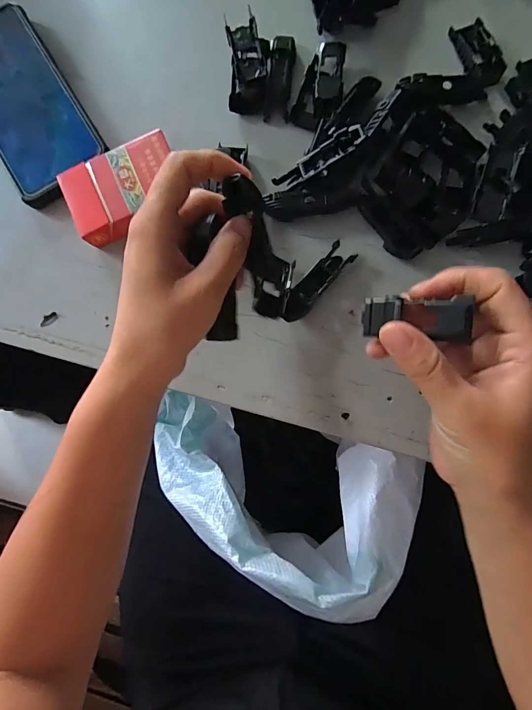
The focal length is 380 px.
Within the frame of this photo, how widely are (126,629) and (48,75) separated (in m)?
0.551

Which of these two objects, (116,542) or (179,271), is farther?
(116,542)

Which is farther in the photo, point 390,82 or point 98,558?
point 390,82

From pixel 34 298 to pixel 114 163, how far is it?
122mm

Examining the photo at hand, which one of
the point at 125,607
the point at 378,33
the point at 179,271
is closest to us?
the point at 179,271

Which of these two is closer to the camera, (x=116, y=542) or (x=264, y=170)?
(x=116, y=542)

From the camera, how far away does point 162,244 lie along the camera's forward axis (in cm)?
19.1

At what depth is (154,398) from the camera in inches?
8.67

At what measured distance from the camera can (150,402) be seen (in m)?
0.219

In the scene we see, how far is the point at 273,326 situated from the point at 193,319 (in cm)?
9.9

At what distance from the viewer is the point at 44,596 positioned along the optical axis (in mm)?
205

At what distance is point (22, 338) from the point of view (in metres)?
0.296

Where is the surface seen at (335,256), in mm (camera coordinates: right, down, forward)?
(53, -75, 287)

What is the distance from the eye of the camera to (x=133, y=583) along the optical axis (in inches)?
17.29

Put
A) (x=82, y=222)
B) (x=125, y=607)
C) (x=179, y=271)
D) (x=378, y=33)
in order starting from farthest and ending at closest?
(x=125, y=607)
(x=378, y=33)
(x=82, y=222)
(x=179, y=271)

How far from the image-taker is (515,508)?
0.588ft

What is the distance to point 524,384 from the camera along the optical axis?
17.2 cm

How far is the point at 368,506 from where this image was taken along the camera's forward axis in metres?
0.334

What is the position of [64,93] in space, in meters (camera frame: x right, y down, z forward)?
(-0.163, -0.211, 0.304)

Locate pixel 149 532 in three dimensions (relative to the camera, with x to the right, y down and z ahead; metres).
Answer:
(-0.142, 0.215, 0.456)

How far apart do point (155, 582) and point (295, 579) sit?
0.223 meters

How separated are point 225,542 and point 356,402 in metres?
0.170

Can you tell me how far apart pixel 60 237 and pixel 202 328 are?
0.607ft
